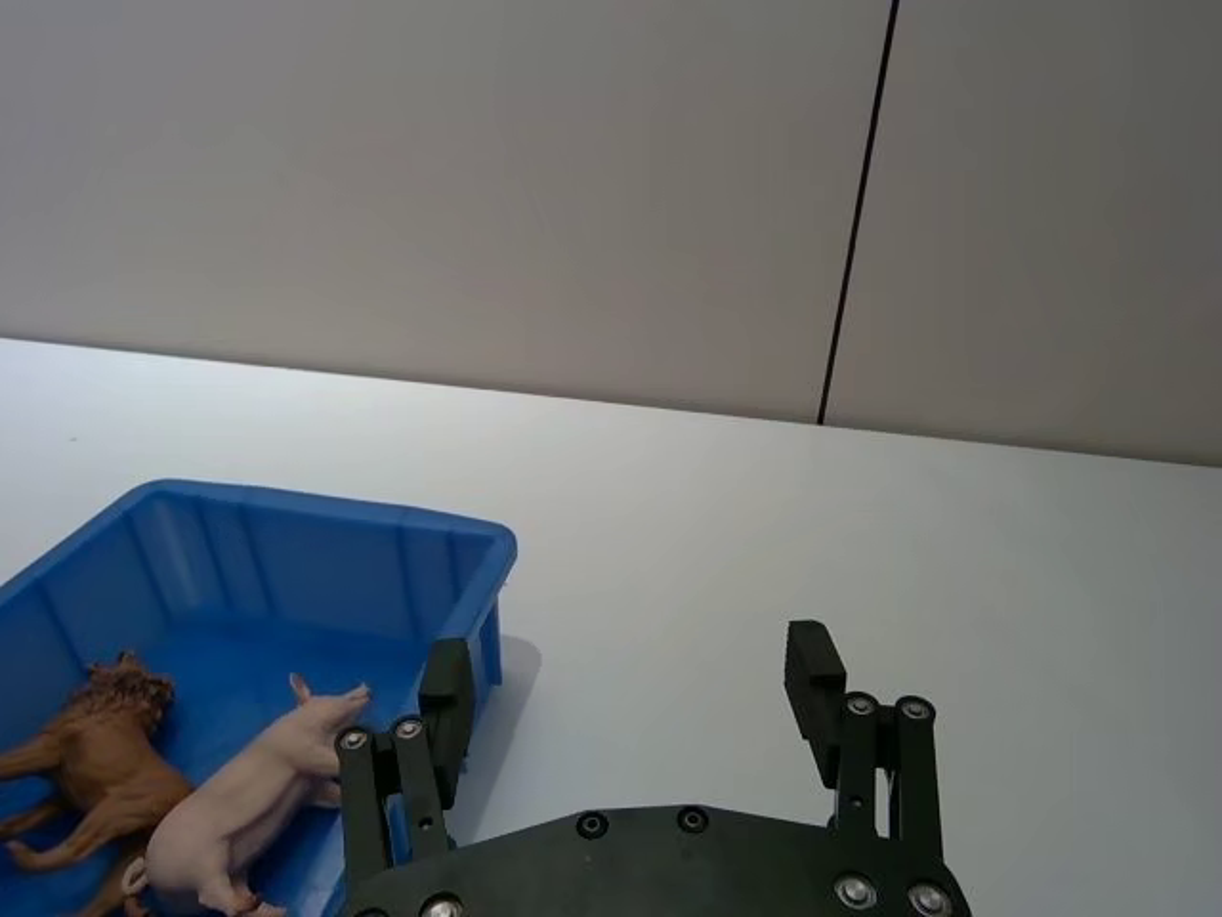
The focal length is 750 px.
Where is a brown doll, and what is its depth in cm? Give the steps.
Pixel: (96, 753)
Edges: (61, 866), (137, 661)
Span in the image = sqrt((137 - 61)**2 + (866 - 661)**2) = 219 px
Actual span ~ 7.7 cm
Distance = focal length * actual span / span in the image = 750 * 7.7 / 219 = 26.4 cm
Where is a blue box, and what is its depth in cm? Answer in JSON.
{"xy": [235, 587], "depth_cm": 35.5}
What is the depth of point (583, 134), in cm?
48.2
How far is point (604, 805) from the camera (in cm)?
29.2
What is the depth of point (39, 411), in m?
0.527
